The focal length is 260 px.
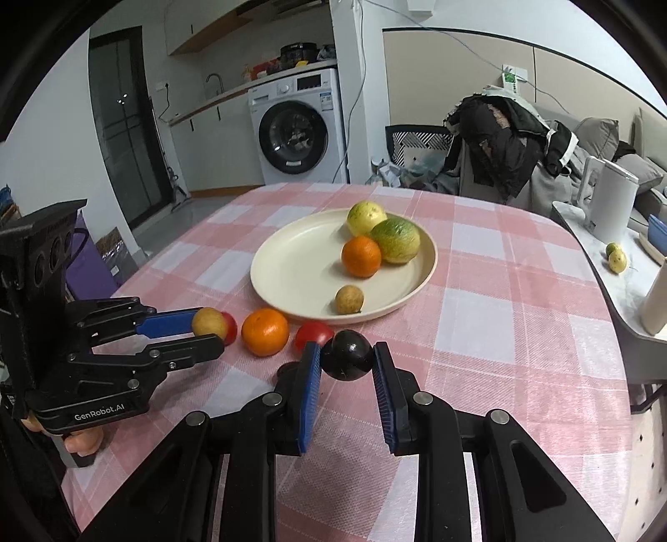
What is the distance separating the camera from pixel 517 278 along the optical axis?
239 mm

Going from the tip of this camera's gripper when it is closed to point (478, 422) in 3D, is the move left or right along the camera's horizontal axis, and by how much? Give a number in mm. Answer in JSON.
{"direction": "right", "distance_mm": 44}

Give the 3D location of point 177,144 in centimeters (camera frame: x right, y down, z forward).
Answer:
(-172.9, -148.9, 191.1)

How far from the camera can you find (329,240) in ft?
1.062

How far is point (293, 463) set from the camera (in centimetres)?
13.3

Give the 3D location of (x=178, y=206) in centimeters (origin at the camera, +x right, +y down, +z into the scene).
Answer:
(-178.7, -87.9, 222.5)

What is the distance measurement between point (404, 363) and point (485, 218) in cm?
29.1

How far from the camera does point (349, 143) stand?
1327 millimetres

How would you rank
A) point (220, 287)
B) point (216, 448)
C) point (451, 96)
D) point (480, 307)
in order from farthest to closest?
point (451, 96) > point (220, 287) > point (480, 307) > point (216, 448)

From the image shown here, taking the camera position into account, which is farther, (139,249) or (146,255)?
(146,255)

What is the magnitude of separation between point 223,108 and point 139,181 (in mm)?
1104

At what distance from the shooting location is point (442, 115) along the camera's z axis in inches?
56.14

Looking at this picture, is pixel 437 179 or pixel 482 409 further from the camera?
pixel 437 179

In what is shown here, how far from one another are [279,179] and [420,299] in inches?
65.83

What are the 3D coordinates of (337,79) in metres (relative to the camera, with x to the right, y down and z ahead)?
(-0.044, -1.167, 1.072)

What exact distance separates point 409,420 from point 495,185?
3.633 ft

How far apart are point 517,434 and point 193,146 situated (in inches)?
108.44

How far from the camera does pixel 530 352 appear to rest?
17.0 cm

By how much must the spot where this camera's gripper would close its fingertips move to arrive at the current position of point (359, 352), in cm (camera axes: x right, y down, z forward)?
(0.5, -0.8, -1.9)

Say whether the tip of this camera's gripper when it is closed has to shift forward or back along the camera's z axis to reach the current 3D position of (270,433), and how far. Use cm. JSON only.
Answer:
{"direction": "back", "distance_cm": 6.4}

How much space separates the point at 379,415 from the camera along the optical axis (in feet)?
0.509

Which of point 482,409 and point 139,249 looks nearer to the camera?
point 482,409

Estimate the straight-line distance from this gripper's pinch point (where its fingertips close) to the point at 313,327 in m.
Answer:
0.063

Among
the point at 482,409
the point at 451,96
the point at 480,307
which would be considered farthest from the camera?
the point at 451,96

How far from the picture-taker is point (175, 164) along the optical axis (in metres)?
2.053

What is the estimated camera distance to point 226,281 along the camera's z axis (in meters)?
0.293

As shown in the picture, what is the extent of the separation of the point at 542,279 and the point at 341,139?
140.2 cm
